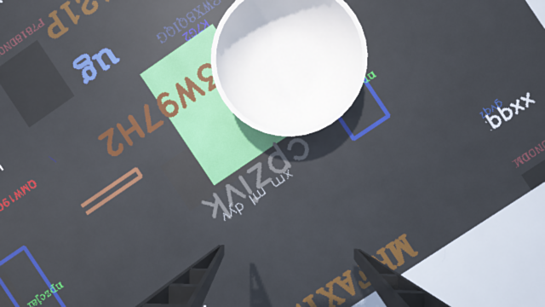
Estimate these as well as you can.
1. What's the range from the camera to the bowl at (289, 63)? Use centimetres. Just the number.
17.0
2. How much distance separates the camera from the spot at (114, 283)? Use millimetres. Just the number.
179
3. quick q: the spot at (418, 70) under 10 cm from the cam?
No.
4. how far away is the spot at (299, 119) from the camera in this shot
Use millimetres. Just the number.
163
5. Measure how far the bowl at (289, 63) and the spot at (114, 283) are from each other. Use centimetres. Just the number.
21.3
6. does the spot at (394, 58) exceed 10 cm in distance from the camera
Yes.
